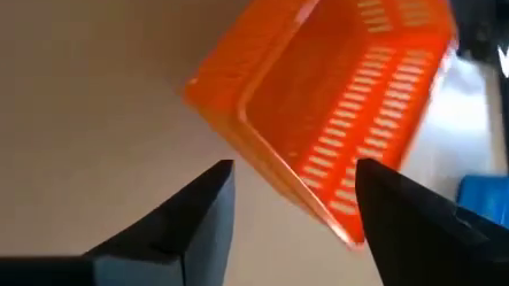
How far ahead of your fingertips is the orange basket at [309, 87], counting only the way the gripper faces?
15.6 cm.
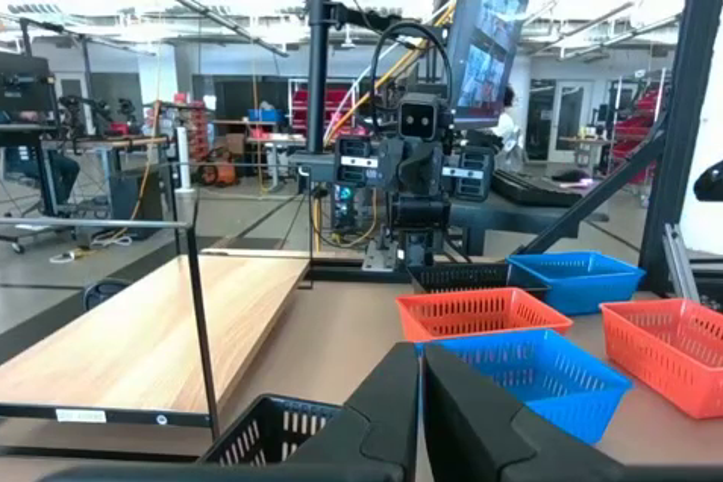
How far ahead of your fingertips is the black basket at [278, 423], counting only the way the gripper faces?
19.6 cm.
